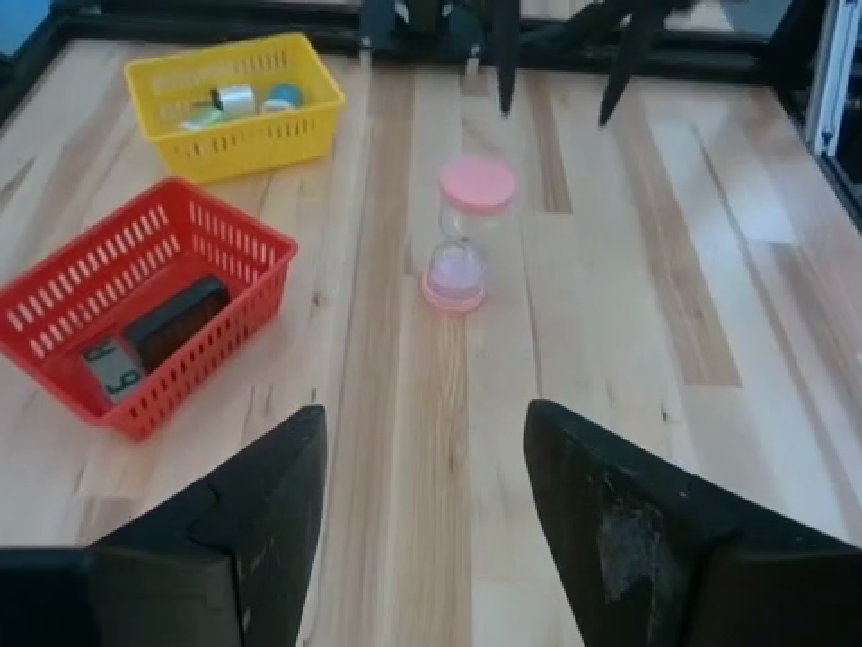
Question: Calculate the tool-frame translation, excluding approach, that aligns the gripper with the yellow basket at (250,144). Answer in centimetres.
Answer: It's 11.0 cm left and 3.6 cm up.

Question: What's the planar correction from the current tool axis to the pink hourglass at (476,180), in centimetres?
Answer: You'd move 4.4 cm right and 2.2 cm up.

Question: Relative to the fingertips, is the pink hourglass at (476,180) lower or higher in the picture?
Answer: In the picture, the pink hourglass at (476,180) appears higher than the fingertips.

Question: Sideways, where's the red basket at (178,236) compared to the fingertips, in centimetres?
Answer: 15.1 cm left or so.

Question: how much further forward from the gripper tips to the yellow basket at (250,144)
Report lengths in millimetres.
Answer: The yellow basket at (250,144): 371 mm.

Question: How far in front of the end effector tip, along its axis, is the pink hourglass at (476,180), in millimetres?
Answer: About 242 mm, forward only.

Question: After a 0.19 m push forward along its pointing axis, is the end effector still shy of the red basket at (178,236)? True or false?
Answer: true

